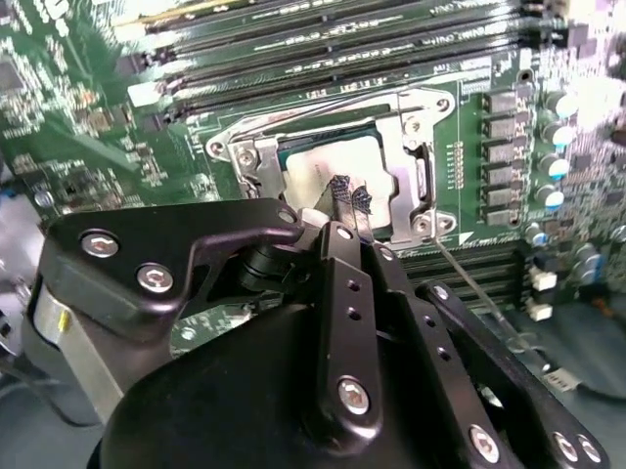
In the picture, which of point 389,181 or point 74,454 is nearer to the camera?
point 389,181

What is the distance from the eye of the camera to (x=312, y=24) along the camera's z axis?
0.452 feet

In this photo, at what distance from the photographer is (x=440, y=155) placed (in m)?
0.165

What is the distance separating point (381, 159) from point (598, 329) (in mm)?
142

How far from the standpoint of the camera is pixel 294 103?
0.153 meters

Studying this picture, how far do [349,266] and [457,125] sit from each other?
9.3cm

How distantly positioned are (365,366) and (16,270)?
23.4 centimetres

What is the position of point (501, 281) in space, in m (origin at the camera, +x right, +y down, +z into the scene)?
(0.096, 0.025, 0.195)

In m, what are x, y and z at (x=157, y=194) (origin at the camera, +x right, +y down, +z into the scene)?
(-0.070, -0.017, 0.178)

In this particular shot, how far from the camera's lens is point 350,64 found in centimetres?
14.5

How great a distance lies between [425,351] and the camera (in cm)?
8.2

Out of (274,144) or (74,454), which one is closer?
(274,144)

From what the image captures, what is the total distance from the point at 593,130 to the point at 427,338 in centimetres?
13.3

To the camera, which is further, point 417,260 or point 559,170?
point 417,260

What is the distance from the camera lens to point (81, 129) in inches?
6.40

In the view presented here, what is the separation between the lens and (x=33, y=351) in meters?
0.080

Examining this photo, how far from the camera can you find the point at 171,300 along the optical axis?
0.069 meters

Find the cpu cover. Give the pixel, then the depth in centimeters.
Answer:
(416, 176), 16.1 centimeters
